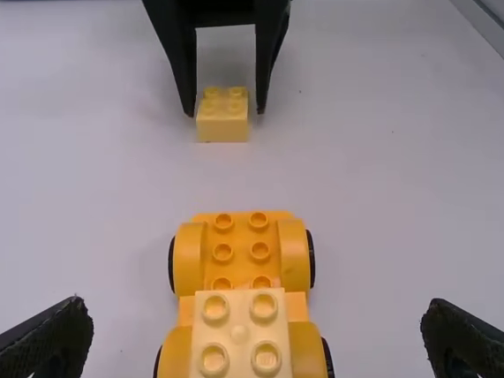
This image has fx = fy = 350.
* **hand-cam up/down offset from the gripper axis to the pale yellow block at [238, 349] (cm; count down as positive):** 2
